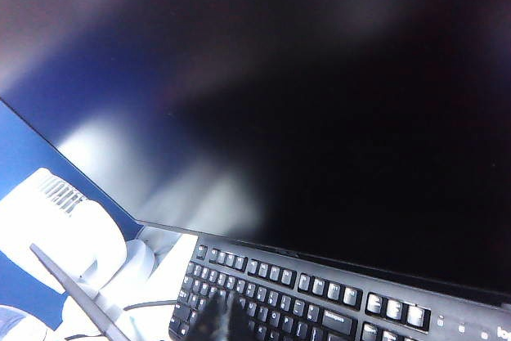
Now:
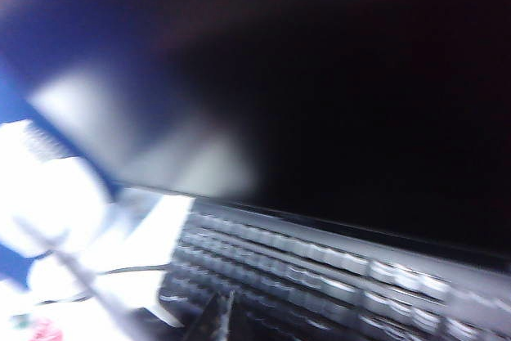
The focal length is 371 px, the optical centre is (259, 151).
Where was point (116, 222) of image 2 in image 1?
[134, 259]
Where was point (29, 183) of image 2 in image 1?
[53, 223]
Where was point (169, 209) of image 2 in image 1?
[184, 247]
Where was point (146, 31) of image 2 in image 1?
[146, 97]
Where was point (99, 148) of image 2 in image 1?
[114, 190]
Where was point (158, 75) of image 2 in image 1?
[158, 131]
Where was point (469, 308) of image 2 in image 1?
[453, 337]
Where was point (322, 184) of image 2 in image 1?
[304, 221]
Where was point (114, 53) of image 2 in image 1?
[122, 113]
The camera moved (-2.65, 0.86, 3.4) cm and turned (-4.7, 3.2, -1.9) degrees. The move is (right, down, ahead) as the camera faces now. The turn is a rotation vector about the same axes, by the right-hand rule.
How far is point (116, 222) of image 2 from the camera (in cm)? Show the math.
In image 1: (134, 259)
Lens distortion: small
Without the rotation = (134, 259) rotated by (4.7, -3.2, 1.9) degrees = (110, 224)
Shift in x = 110 − 116 = -6 px, too small to triangulate
Depth ≈ 73.5 cm
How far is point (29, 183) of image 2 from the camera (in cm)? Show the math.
In image 1: (53, 223)
Lens distortion: small
Without the rotation = (53, 223) rotated by (4.7, -3.2, 1.9) degrees = (26, 186)
Shift in x = 26 − 29 = -3 px, too small to triangulate
Depth ≈ 60.1 cm
